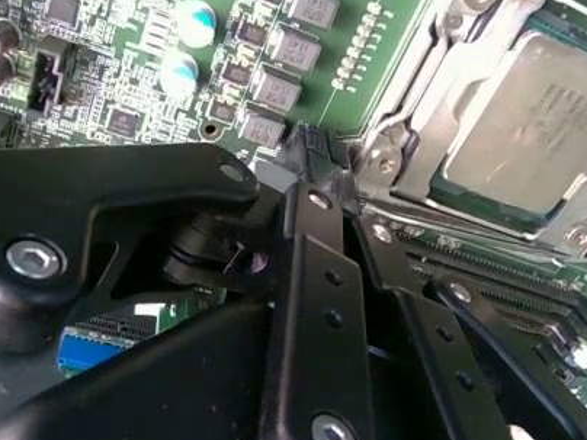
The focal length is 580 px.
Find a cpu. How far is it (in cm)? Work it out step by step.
Pixel: (542, 122)
Endpoints: (498, 201), (580, 49)
Apparent size = √((580 − 498)² + (201 − 49)²) = 173 px
True size ≈ 4.4 cm
Distance from the camera = focal length × true size ÷ apparent size = 580 × 4.4 ÷ 173 = 14.8 cm
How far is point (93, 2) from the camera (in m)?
0.131
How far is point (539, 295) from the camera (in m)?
0.191
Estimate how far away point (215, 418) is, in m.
0.071
